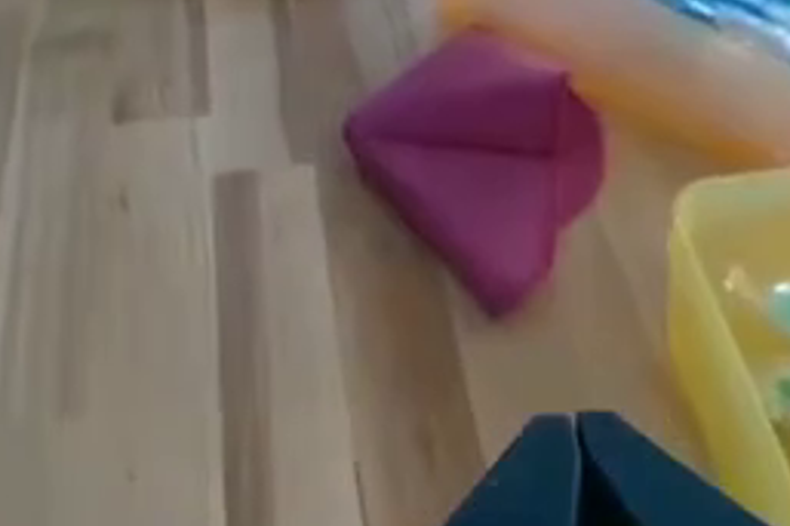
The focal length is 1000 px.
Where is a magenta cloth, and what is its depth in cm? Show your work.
Location: (477, 136)
Opposite edges: (413, 230), (569, 86)
Apparent span = √((569 - 413)² + (230 - 86)²) = 212 px
True span ≈ 9.1 cm
Depth = focal length · true span / apparent span = 1000 · 9.1 / 212 = 42.9 cm
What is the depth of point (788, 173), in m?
0.341
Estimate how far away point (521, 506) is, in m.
0.080
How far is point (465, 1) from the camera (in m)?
0.480
